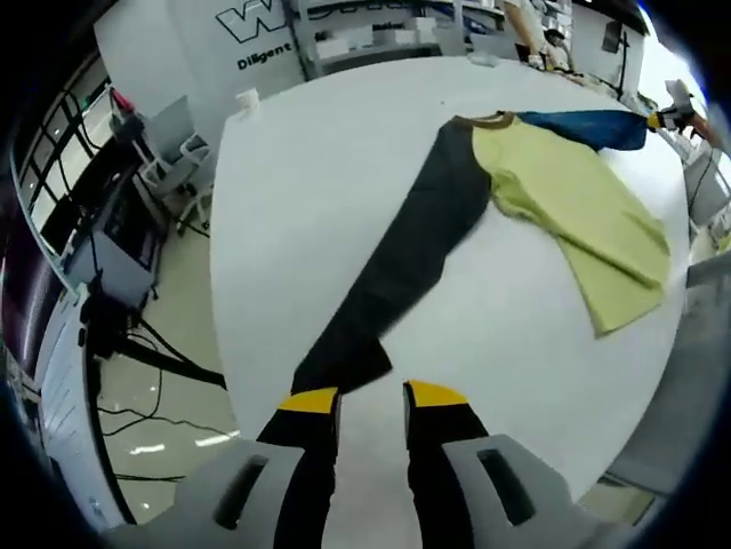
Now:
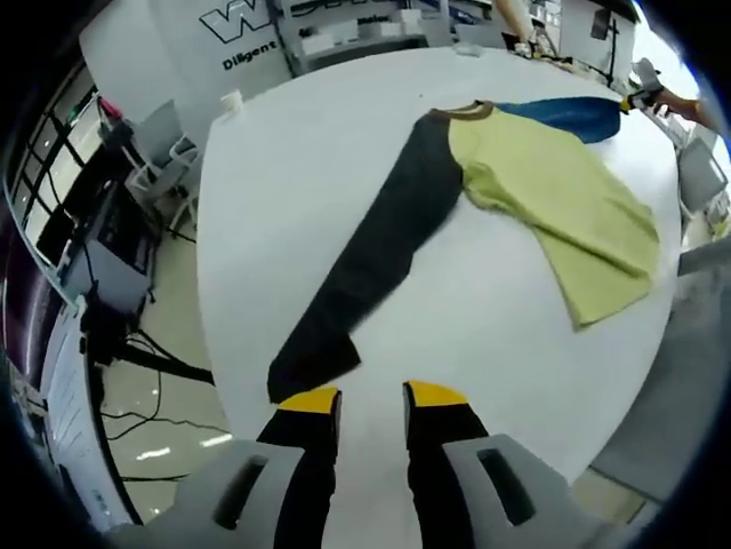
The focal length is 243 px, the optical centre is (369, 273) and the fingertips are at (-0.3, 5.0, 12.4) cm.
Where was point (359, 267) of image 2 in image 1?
[388, 271]
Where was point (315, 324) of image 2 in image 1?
[345, 328]
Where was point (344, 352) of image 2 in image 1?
[375, 358]
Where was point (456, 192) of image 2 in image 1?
[484, 199]
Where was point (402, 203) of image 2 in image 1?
[430, 207]
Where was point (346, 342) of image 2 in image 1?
[377, 347]
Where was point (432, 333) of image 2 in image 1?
[462, 339]
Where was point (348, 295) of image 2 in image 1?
[379, 299]
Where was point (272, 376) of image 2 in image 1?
[297, 382]
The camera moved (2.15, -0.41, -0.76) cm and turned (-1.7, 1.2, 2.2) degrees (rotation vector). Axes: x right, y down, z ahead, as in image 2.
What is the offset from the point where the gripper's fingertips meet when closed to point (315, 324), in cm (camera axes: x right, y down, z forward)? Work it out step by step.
Same point in image 1: (345, 328)
Lens distortion: small
With the camera's turn undone = (345, 328) rotated by (1.7, -1.2, -2.2) degrees = (342, 322)
Parallax in x = 342 - 315 = 27 px
Pixels from centre = 342 - 369 = -27 px
Depth = (focal length * move right - pixels from centre * move ahead) / parallax = (243 * 2.15 - (-27) * (-0.76)) / 27 = (522.45 - 20.52) / 27 = 501.93 / 27 = 18.6 cm
Right of the camera: about -4.3 cm
Down from the camera: about 4.0 cm
From the fingertips = (right, down, depth) - fingertips = (-4.3, 4.0, 18.6) - (-0.3, 5.0, 12.4) = (-4.0, -1.0, 6.2) cm
If I closed now, would that point be between the fingertips? no
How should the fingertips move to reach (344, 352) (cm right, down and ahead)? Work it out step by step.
Same point in image 1: (375, 358)
Lens distortion: small
With the camera's turn undone = (375, 358) rotated by (1.7, -1.2, -2.2) degrees = (373, 350)
Parallax in x = 373 - 344 = 29 px
Pixels from centre = 373 - 369 = 4 px
Depth = (focal length * move right - pixels from centre * move ahead) / parallax = (243 * 2.15 - 4 * (-0.76)) / 29 = (522.45 - (-3.04)) / 29 = 525.49 / 29 = 18.1 cm
Right of the camera: about -1.9 cm
Down from the camera: about 6.1 cm
From the fingertips = (right, down, depth) - fingertips = (-1.9, 6.1, 18.1) - (-0.3, 5.0, 12.4) = (-1.6, 1.1, 5.7) cm
If I closed now, would that point be between the fingertips? no
